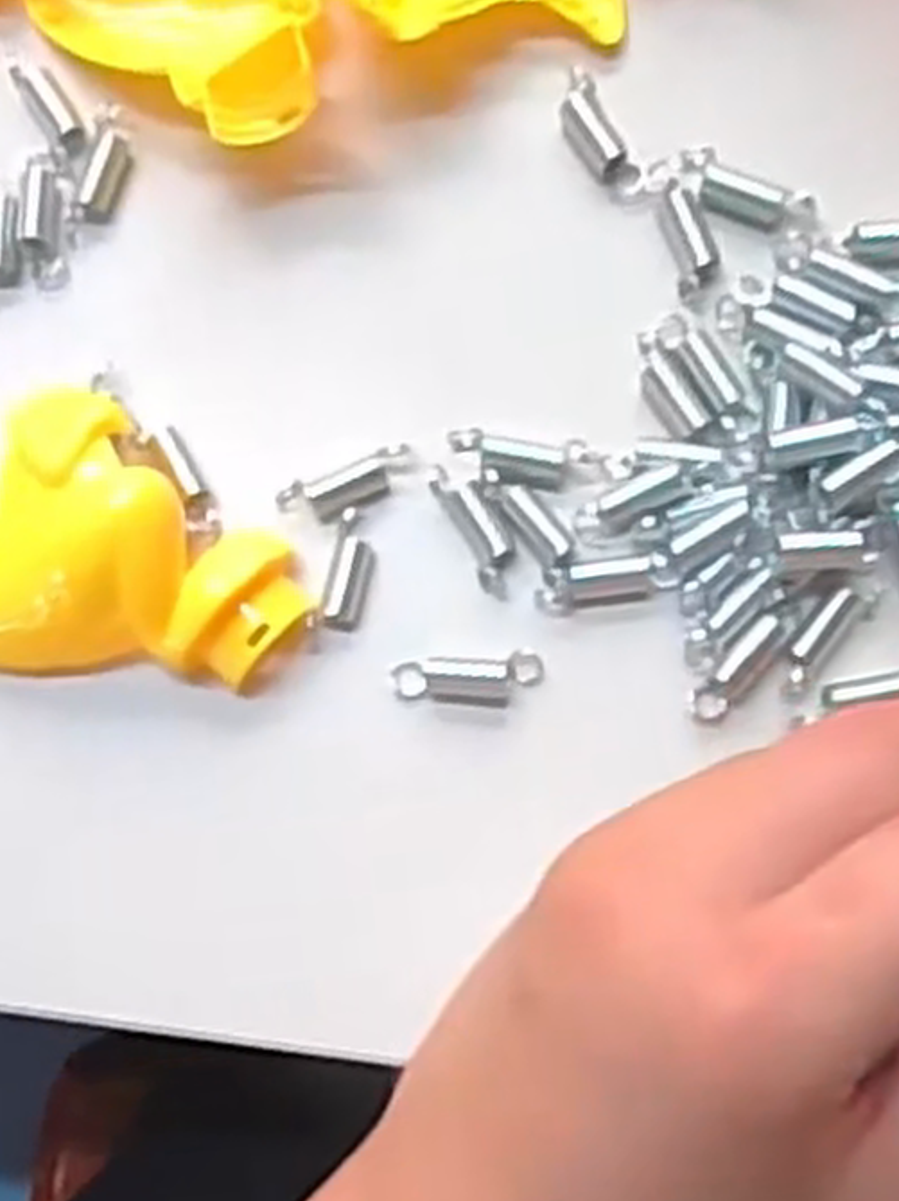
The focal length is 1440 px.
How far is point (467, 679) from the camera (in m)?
0.269
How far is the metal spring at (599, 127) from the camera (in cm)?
28.2
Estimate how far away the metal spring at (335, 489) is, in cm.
27.9
